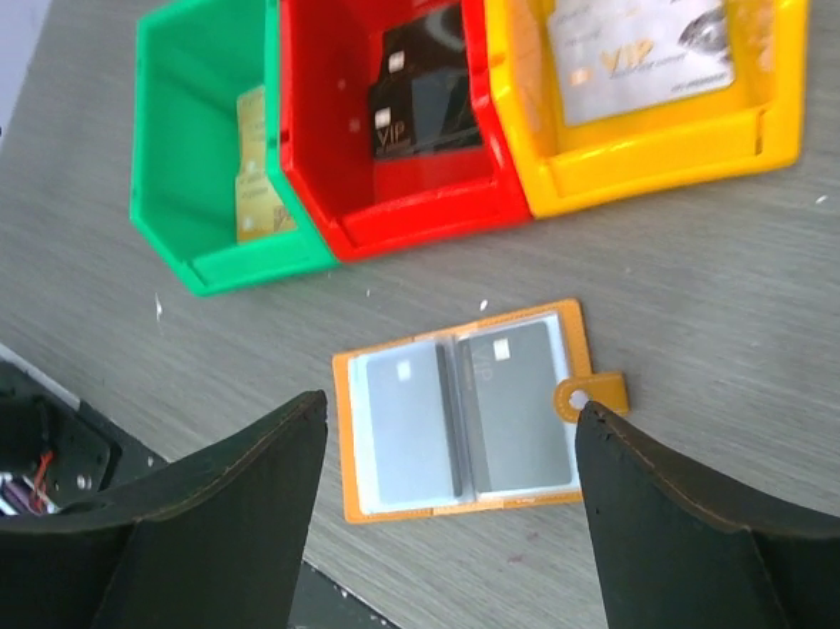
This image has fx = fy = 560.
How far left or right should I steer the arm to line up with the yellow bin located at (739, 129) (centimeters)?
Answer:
12.1 centimeters to the right
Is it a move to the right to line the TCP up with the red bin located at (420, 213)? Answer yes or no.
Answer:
no
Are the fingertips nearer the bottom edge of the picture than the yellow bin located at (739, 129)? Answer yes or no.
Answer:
yes
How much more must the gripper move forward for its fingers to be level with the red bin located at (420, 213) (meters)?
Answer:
0.160 meters
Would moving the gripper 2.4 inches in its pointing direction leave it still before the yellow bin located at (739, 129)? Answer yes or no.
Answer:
yes
